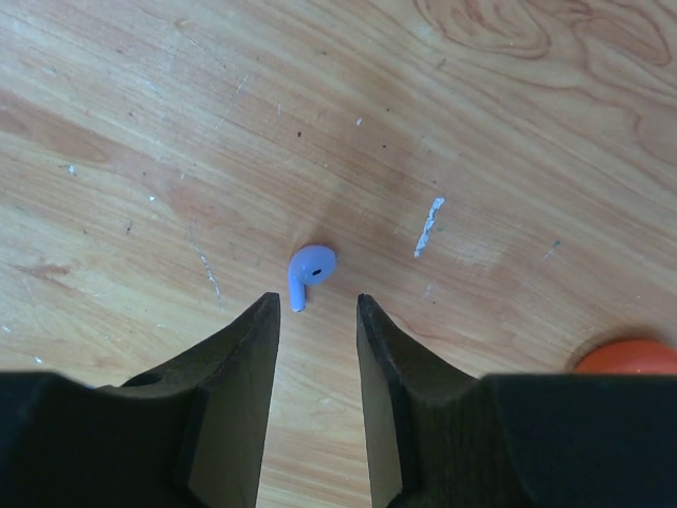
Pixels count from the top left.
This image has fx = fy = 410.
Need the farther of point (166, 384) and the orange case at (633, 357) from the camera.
I think the orange case at (633, 357).

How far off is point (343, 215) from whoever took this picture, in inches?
The depth is 6.1 inches.

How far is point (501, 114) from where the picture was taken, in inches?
5.3 inches, roughly.

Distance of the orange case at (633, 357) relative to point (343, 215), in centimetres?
Approximately 13.6 centimetres.

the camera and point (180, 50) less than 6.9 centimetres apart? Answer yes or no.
No

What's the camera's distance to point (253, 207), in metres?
Somewhere near 0.154 metres.

